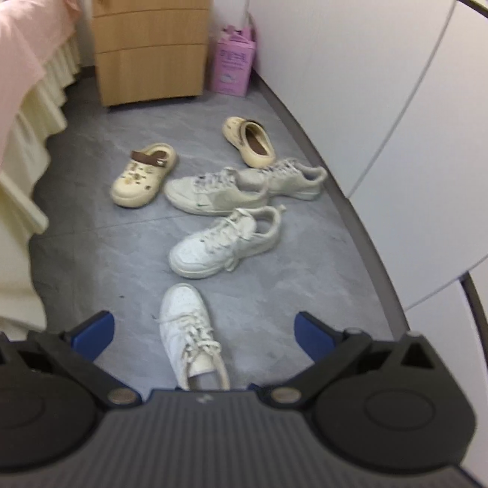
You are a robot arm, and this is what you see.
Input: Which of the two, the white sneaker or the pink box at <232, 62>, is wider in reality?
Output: the pink box
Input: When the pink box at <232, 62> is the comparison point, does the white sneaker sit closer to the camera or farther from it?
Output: closer
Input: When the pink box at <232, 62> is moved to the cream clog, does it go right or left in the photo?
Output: left
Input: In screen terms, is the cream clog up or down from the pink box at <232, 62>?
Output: down
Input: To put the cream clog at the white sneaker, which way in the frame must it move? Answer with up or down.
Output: down
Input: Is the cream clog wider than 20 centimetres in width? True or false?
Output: false
